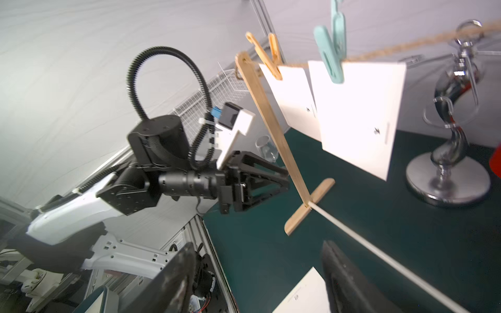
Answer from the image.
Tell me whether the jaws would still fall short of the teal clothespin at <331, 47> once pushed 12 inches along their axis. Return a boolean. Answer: False
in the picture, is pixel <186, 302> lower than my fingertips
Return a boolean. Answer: True
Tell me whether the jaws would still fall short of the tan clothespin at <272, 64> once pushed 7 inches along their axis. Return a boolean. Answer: True
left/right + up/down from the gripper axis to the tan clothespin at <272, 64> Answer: Right: 0.8 inches, then up: 3.2 inches
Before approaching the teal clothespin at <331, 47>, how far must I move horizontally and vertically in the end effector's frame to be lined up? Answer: Right: 2.7 inches, then up: 3.8 inches
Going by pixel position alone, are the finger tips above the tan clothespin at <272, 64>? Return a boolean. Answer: False
